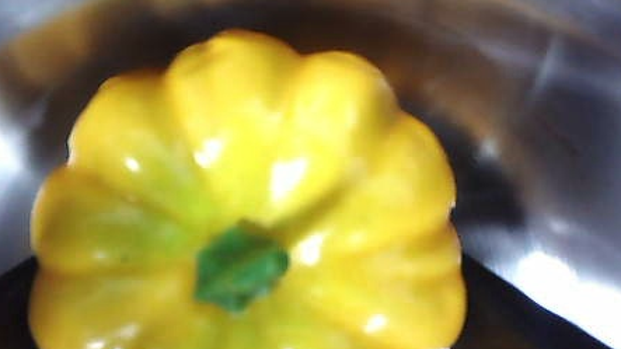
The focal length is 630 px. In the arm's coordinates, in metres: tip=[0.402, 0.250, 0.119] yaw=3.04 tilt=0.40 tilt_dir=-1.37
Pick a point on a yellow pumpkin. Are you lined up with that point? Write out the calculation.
Yellow pumpkin: at (248, 250)
Spot straight below the gripper: (248, 273)
Gap right in the picture ≈ 0.003 m
Gap up in the picture ≈ 0.010 m
Picture right, in the arm's axes = (cos(yaw), sin(yaw)) = (cos(3.04), sin(3.04)) = (-0.995, 0.101)
Picture up, in the arm's axes = (-sin(yaw), cos(yaw)) = (-0.101, -0.995)
Move = gap right * picture right + gap up * picture up = 0.003 * (-0.995, 0.101) + 0.010 * (-0.101, -0.995) = (-0.004, -0.010) m
Goal = tip + move = (0.402, 0.250) + (-0.004, -0.010) = (0.398, 0.240) m
Length of the move = sqrt((-0.004)^2 + (-0.010)^2) = 0.011 m
Lined up (within 0.02 m)? 0.011 < 0.02, so yes
